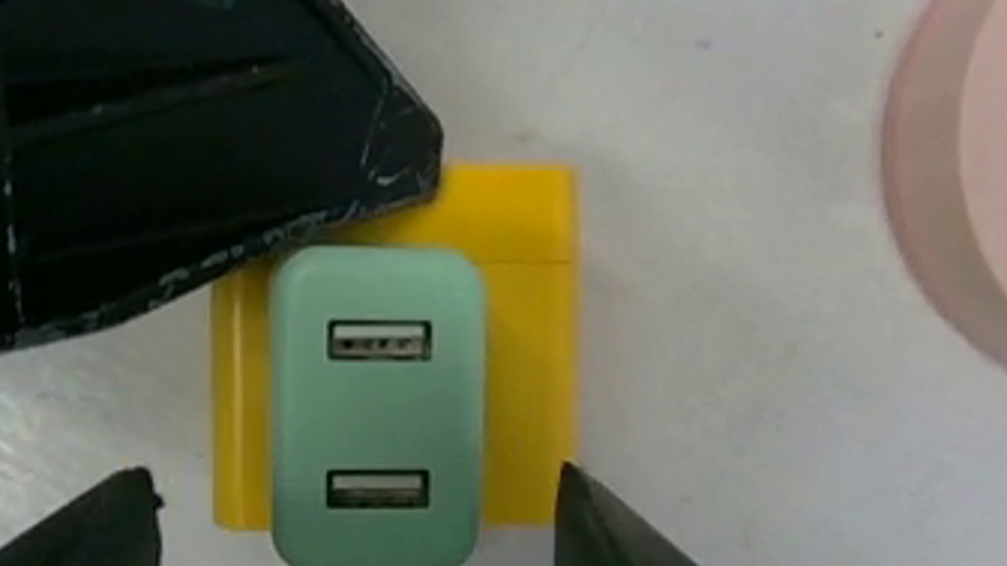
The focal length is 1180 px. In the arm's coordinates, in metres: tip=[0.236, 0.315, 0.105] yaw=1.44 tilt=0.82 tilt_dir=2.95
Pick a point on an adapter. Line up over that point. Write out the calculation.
Adapter: at (379, 330)
Where the gripper would land: (349, 502)
Offset right in the image ≈ 0.004 m
Offset up in the image ≈ 0.022 m
Image right, in the arm's axes = (cos(yaw), sin(yaw)) = (cos(1.44), sin(1.44)) = (0.130, 0.991)
Image up, in the arm's axes = (-sin(yaw), cos(yaw)) = (-0.991, 0.130)
Move = offset right × image right + offset up × image up = 0.004 × (0.130, 0.991) + 0.022 × (-0.991, 0.130) = (-0.021, 0.007) m
Goal = tip + move = (0.236, 0.315) + (-0.021, 0.007) = (0.215, 0.322) m
Length of the move = √((-0.021)² + 0.007²) = 0.022 m
Lined up before moving (within 0.02 m)? 0.022 ≥ 0.02, so no
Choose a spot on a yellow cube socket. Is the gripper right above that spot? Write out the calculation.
Yellow cube socket: at (504, 214)
Where the gripper would land: (349, 502)
Offset right in the image ≈ 0.025 m
Offset up in the image ≈ 0.039 m
Image right, in the arm's axes = (cos(yaw), sin(yaw)) = (cos(1.44), sin(1.44)) = (0.130, 0.991)
Image up, in the arm's axes = (-sin(yaw), cos(yaw)) = (-0.991, 0.130)
Move = offset right × image right + offset up × image up = 0.025 × (0.130, 0.991) + 0.039 × (-0.991, 0.130) = (-0.035, 0.030) m
Goal = tip + move = (0.236, 0.315) + (-0.035, 0.030) = (0.201, 0.345) m
Length of the move = √((-0.035)² + 0.030²) = 0.046 m
Lined up (within 0.02 m)? 0.046 ≥ 0.02, so no
